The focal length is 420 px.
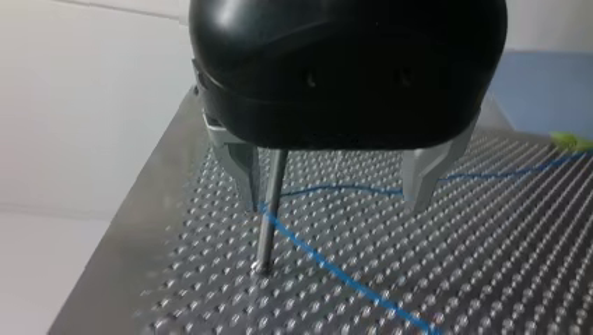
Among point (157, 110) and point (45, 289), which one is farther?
point (157, 110)

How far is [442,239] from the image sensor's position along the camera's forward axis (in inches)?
17.31

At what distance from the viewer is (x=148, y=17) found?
1.12m

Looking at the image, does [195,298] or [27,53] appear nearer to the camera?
[195,298]

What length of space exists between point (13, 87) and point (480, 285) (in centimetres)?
130.7

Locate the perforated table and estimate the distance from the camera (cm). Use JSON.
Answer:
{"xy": [488, 278], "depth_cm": 39.5}

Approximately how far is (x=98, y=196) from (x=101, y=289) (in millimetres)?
1203

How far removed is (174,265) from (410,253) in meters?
0.22

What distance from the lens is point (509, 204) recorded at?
1.765 ft

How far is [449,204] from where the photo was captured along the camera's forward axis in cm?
50.9

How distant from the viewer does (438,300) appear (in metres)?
0.35

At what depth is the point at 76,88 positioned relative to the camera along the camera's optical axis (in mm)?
1204

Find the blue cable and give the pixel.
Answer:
[329,265]

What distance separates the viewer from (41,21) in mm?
1108

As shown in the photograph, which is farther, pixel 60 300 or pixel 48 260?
pixel 48 260

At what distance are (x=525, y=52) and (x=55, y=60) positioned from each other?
133.6cm

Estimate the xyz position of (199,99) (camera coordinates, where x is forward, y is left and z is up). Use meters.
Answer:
(0.678, 0.163, 0.129)

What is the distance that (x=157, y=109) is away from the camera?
1.25 metres

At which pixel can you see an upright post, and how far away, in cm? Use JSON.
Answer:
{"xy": [269, 215], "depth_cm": 32.0}

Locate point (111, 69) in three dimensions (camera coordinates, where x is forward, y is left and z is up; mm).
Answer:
(1183, 527, 310)
